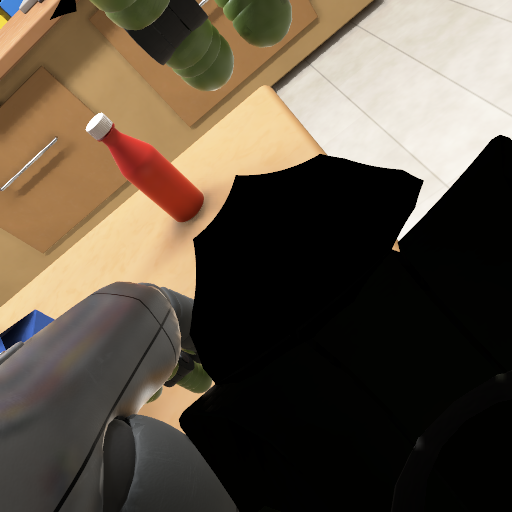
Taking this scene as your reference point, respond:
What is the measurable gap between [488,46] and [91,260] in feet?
5.572

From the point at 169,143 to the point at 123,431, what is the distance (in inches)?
99.09

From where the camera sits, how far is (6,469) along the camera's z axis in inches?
2.72

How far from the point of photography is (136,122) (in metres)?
2.366

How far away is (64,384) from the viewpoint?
88 millimetres

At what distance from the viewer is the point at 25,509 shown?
68 mm

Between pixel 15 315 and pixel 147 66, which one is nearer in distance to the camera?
pixel 15 315

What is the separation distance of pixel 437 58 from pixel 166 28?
81.31 inches

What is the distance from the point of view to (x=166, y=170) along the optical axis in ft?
1.992

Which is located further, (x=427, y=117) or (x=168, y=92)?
(x=168, y=92)

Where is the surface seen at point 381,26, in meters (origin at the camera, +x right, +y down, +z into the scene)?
(0.611, -1.117, 2.228)

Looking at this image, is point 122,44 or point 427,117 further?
point 122,44

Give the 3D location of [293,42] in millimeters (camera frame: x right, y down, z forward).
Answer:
(190, -1084, 2323)

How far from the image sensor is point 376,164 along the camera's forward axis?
5.702 feet

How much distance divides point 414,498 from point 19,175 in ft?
8.642

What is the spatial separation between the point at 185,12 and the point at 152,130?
8.070 ft

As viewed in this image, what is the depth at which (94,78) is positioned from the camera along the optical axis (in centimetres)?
218.0

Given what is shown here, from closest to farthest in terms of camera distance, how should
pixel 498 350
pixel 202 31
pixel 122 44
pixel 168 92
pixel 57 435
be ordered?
pixel 498 350
pixel 57 435
pixel 202 31
pixel 122 44
pixel 168 92

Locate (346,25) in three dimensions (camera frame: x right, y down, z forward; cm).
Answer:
(48.0, -122.3, 242.9)

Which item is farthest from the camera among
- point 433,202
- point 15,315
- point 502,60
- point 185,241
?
point 502,60

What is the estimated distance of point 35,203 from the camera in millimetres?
2483

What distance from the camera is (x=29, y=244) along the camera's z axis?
263.0 cm

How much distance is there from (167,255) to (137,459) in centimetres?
56.4
